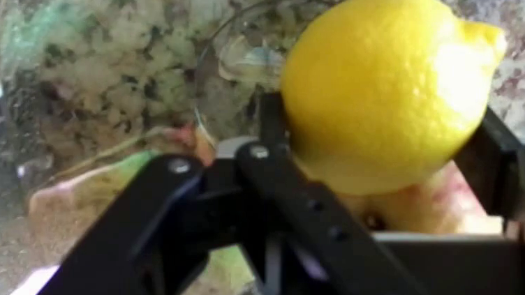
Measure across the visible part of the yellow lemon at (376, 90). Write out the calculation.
Actual span ~ 5.8 cm
Edges: (289, 51), (471, 134)
Span in pixels = sqrt((471 - 289)**2 + (134 - 51)**2) = 200 px
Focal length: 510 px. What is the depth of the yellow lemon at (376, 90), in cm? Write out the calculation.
Distance from the camera = focal length * actual span / span in pixels = 510 * 5.8 / 200 = 14.8 cm
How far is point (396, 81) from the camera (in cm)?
13.7
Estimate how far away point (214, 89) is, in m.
0.232
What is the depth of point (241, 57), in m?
0.228
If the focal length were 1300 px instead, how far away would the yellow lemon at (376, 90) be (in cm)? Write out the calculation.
Distance from the camera = focal length * actual span / span in pixels = 1300 * 5.8 / 200 = 37.7 cm
